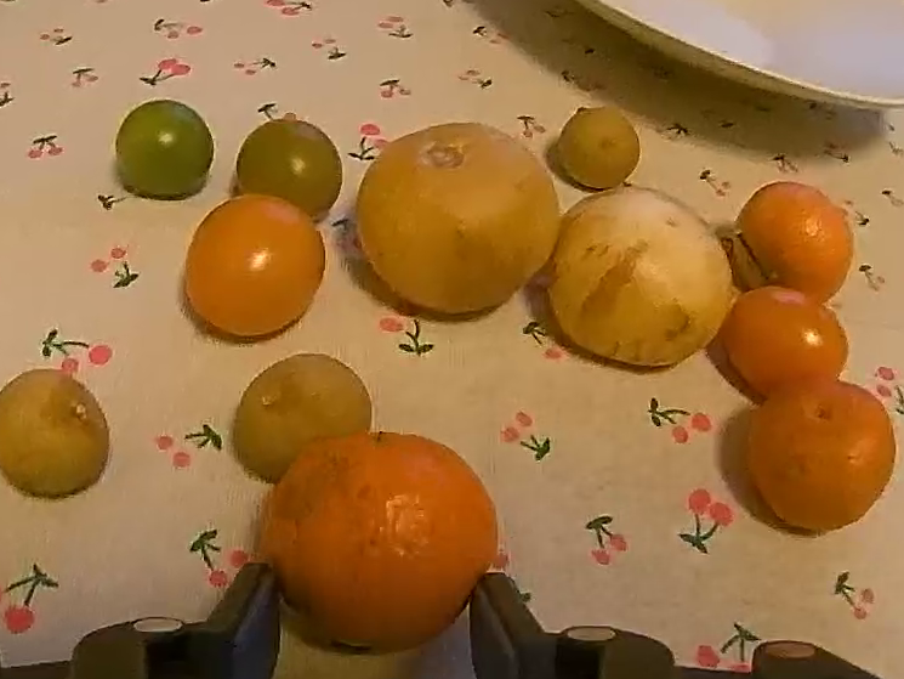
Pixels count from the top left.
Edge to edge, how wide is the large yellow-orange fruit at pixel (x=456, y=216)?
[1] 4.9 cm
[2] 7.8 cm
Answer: 1
